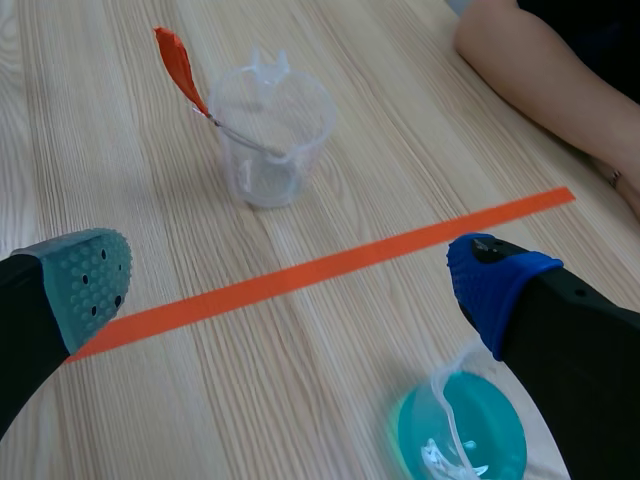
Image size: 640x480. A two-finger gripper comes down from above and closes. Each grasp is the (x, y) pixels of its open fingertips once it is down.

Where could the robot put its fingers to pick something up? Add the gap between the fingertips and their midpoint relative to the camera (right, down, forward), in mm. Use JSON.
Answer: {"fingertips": [[195, 123], [244, 123]], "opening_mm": 38, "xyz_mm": [-85, -92, 313]}

